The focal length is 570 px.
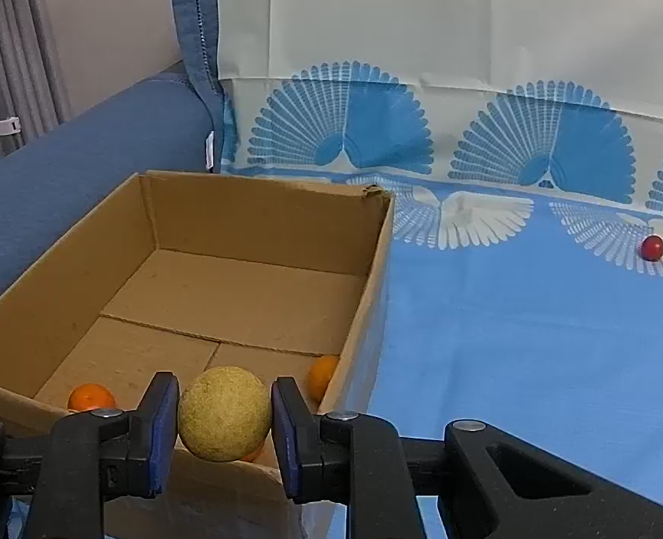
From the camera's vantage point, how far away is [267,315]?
1.838ft

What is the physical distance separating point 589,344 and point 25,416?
1.675ft

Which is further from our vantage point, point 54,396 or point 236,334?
point 236,334

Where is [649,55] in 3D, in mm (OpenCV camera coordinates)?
(448, -279, 660)

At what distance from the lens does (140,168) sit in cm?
65.3

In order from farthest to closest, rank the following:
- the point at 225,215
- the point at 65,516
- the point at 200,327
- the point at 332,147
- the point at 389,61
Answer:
the point at 332,147, the point at 389,61, the point at 225,215, the point at 200,327, the point at 65,516

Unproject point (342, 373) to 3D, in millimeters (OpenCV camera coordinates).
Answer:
(8, 64, 350)

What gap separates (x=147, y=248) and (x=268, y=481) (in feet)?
1.356

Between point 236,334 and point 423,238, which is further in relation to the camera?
point 423,238

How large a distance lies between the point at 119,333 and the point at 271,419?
45.3 cm

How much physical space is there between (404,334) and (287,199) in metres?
0.181

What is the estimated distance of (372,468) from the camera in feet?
0.270

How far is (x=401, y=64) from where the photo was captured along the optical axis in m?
0.753

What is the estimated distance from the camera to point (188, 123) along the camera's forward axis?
2.543 ft

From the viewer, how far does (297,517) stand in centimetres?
30.4

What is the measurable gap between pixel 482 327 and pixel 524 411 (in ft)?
0.386

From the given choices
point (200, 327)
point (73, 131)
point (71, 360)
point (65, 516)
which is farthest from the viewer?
point (73, 131)

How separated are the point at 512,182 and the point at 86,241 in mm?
565

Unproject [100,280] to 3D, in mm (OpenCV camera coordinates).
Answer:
(-233, 12, 549)

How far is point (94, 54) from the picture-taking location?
1076mm

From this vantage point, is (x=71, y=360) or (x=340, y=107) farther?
(x=340, y=107)

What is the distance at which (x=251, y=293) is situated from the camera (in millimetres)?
588

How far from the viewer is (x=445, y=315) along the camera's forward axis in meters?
0.599
